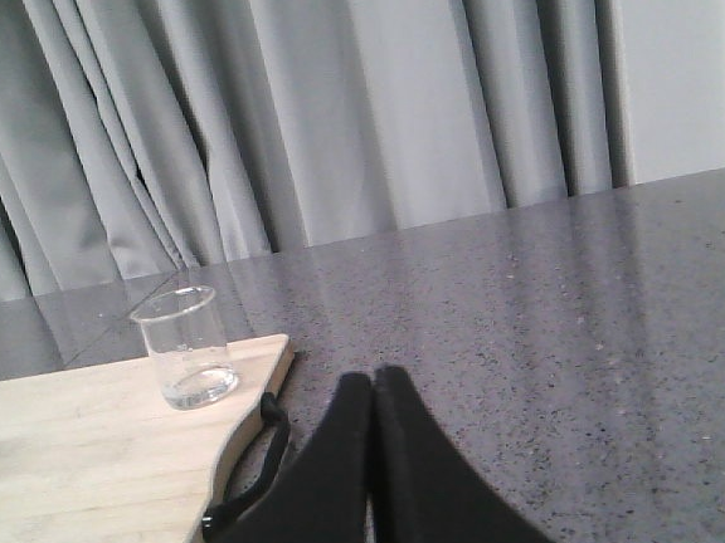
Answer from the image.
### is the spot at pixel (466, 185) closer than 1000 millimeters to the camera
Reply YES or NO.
YES

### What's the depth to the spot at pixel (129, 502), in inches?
Close to 11.6 inches.

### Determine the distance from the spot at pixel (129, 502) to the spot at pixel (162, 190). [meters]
0.519 meters

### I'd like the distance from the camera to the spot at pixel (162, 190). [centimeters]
75.2 centimeters from the camera.

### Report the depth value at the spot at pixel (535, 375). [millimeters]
The camera is 355 millimeters from the spot at pixel (535, 375).

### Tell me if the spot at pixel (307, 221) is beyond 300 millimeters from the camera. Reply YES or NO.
YES

